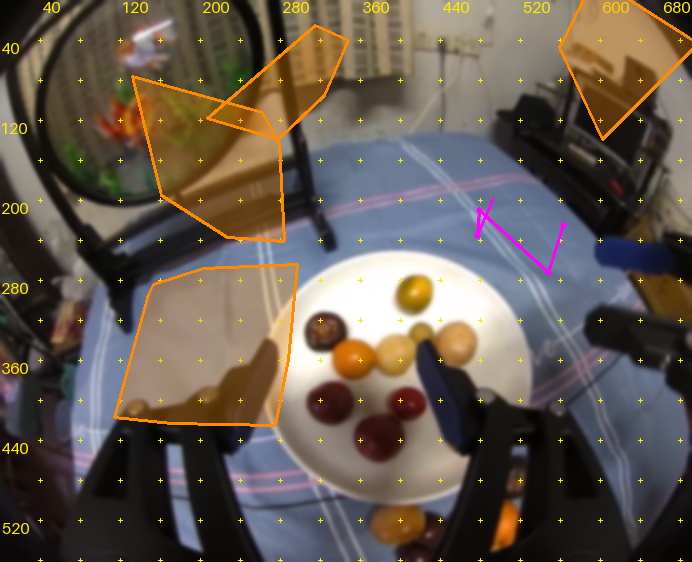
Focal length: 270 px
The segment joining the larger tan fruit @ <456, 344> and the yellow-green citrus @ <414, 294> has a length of 6.5cm.
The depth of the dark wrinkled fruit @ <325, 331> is 24.8cm.
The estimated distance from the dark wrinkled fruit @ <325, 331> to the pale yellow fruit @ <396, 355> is 7.0cm.
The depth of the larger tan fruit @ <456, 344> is 22.1cm.
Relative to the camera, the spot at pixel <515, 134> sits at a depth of 88.0cm.
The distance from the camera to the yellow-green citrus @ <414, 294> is 25.5cm.
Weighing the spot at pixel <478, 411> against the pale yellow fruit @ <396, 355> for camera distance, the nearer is the spot at pixel <478, 411>.
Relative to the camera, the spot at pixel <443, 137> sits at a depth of 50.8cm.
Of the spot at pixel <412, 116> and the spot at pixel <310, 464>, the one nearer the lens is the spot at pixel <310, 464>.
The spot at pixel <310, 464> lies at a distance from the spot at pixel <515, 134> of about 130.6cm.
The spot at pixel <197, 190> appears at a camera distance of 29.6cm.
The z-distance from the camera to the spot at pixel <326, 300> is 27.9cm.
